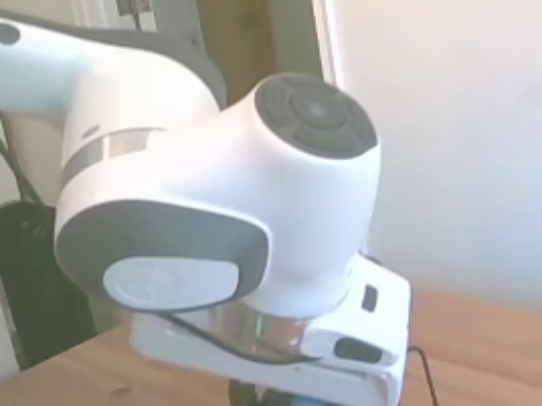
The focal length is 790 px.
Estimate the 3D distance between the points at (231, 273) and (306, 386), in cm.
17.9
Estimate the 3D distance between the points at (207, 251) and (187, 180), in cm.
3.7
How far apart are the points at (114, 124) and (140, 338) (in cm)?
19.6
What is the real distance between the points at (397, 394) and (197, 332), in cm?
14.5
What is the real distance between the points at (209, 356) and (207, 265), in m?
0.17
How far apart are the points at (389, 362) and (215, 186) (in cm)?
18.1
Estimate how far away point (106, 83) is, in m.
0.45
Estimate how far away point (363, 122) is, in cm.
42.6
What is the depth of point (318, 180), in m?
0.41
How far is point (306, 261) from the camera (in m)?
0.44
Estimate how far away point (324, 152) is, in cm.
40.0
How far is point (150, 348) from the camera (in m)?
0.56
